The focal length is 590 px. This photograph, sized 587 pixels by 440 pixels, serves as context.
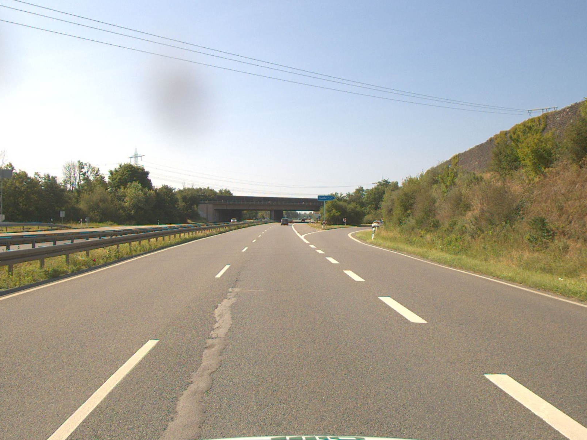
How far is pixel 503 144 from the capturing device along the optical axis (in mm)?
35396

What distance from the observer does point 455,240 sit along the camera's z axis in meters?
31.4

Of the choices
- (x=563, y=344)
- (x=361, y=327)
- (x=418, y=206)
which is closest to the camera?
(x=563, y=344)

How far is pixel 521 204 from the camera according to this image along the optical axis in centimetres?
2890

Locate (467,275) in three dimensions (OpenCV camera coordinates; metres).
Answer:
(5.28, 1.61, 18.02)

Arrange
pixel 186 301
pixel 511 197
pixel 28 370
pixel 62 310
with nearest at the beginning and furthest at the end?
pixel 28 370 < pixel 62 310 < pixel 186 301 < pixel 511 197

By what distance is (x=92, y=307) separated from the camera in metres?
10.0

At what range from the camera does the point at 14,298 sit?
36.3 feet

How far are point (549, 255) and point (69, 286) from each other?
16432 millimetres

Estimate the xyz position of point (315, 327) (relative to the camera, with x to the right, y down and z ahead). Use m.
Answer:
(0.31, 1.45, 8.44)

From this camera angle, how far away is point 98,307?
33.1ft

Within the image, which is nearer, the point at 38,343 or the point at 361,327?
the point at 38,343

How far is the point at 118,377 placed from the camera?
5.62m

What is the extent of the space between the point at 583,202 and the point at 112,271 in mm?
17425

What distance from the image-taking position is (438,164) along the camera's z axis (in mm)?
54275

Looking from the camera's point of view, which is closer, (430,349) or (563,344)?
(430,349)

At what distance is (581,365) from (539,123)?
30.3 meters

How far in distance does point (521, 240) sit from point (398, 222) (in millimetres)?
29622

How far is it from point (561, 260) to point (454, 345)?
13735 mm

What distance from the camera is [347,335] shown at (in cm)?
791

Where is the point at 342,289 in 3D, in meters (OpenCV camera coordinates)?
(1.08, 1.48, 13.22)

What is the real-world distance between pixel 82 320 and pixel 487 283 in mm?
10587
